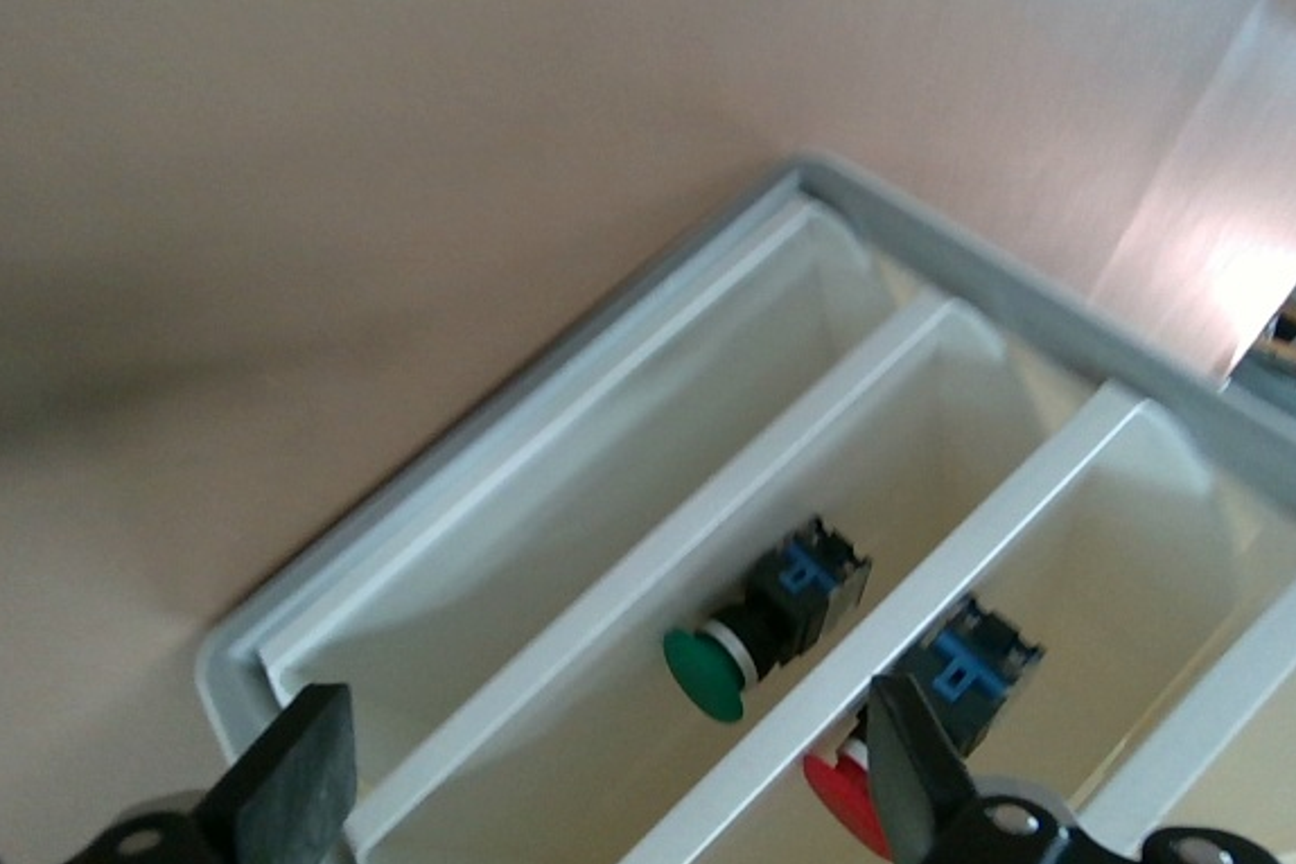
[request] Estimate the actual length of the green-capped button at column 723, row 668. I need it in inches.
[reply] Approximately 1.5 inches.
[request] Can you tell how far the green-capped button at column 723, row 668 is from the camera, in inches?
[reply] It's about 11.9 inches away.
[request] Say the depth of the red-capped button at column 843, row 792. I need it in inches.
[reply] The depth is 10.0 inches.
